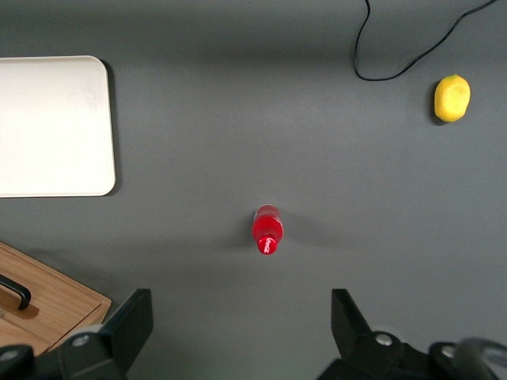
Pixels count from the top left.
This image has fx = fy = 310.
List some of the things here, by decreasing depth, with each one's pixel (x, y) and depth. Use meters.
1. white tray: [56, 137]; 0.600 m
2. wooden box: [59, 305]; 0.555 m
3. yellow lemon: [451, 99]; 0.538 m
4. red bottle: [267, 228]; 0.467 m

